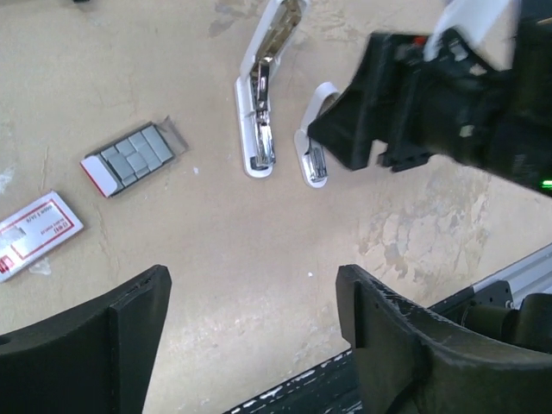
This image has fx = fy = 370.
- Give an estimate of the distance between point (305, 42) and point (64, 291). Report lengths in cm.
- 35.6 centimetres.
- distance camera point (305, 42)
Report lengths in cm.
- 42.9 centimetres.
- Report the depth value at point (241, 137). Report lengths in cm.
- 37.9 centimetres.
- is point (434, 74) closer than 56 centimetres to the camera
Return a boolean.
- True
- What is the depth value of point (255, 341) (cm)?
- 36.9 centimetres.
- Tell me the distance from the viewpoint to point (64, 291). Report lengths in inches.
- 11.7 inches.
